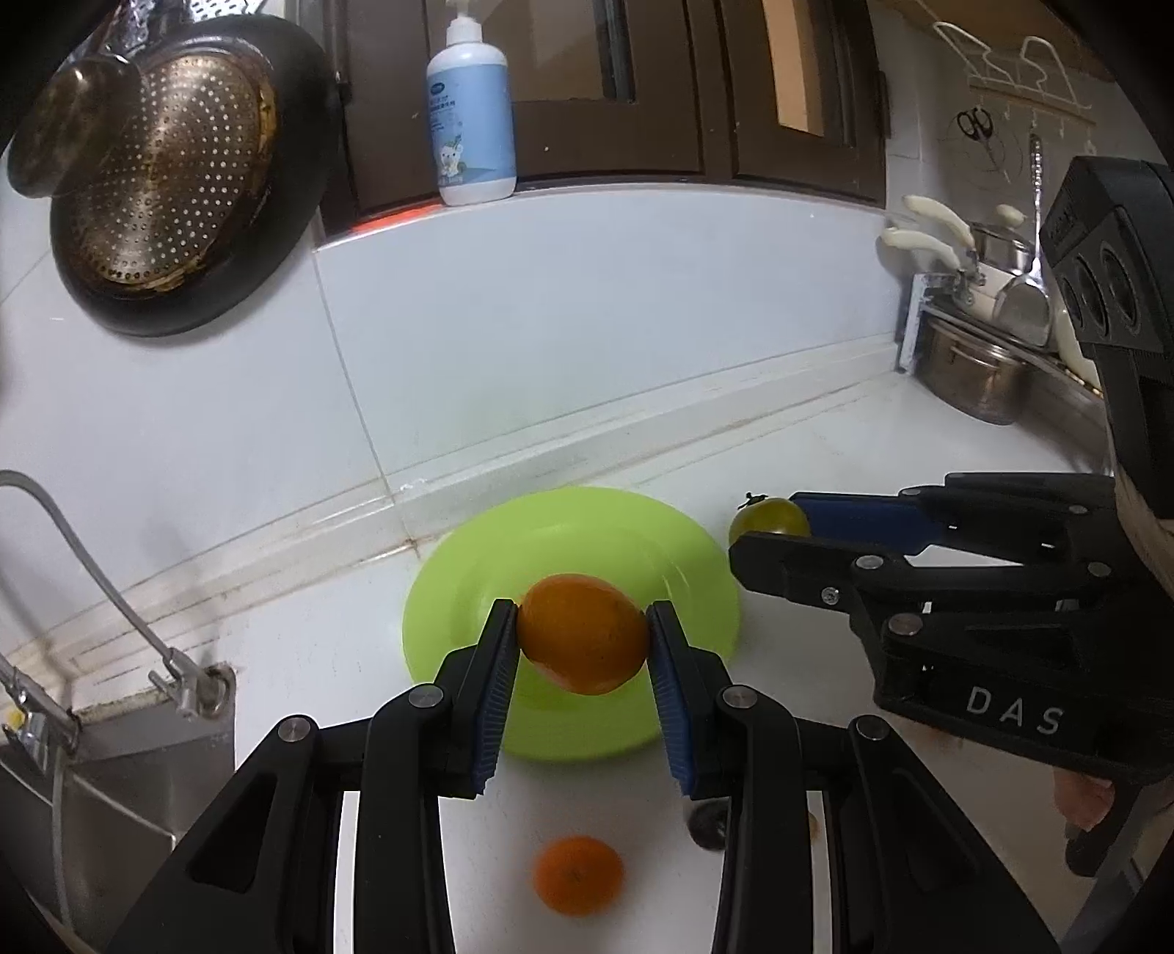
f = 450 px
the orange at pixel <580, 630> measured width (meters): 0.03
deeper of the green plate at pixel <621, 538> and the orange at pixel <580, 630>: green plate
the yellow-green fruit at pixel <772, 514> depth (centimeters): 13
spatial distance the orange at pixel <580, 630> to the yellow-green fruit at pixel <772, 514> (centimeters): 7
